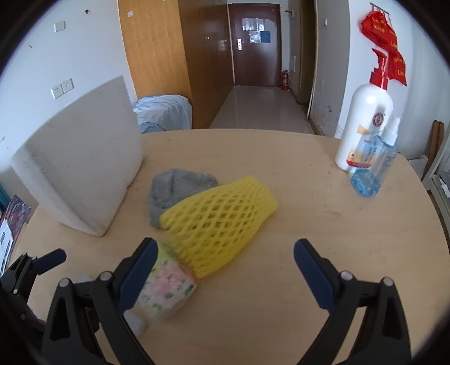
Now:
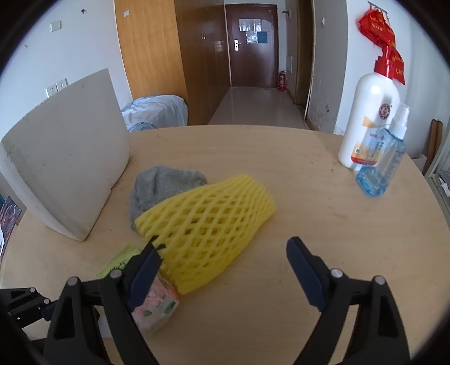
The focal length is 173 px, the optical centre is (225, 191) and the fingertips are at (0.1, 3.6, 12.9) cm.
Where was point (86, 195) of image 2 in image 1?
[105, 195]
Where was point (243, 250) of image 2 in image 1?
[250, 240]
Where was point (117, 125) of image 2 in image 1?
[131, 131]
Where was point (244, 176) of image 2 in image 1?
[250, 178]
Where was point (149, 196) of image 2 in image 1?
[167, 196]
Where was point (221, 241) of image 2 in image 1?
[232, 233]
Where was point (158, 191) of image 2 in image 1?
[175, 191]
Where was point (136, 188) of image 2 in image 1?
[154, 188]
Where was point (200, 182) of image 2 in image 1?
[212, 183]
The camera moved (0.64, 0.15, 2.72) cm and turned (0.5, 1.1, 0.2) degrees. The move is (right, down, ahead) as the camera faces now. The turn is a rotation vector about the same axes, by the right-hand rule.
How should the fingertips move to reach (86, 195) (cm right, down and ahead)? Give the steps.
Same point in image 1: (105, 195)
Lens distortion: too large to triangulate
Depth by eye ≈ 15.7 cm
Right of the camera ≈ -16.7 cm
Down from the camera ≈ 0.5 cm
From the fingertips = (right, down, depth) − fingertips = (-16.7, 0.5, 15.7) − (0.1, 3.6, 12.9) = (-16.8, -3.1, 2.8) cm
Between the fingers? no
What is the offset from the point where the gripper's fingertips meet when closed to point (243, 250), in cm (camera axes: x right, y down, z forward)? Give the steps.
Same point in image 1: (250, 240)
Lens distortion: small
Corrected for the turn = (250, 240) rotated by (-0.5, -1.1, -0.2) degrees = (247, 241)
Disparity in y = 241 − 250 = -9 px, too small to triangulate
Depth by eye ≈ 14.3 cm
Right of the camera ≈ 1.6 cm
Down from the camera ≈ 5.1 cm
From the fingertips = (right, down, depth) − fingertips = (1.6, 5.1, 14.3) − (0.1, 3.6, 12.9) = (1.5, 1.5, 1.4) cm
Between the fingers? maybe
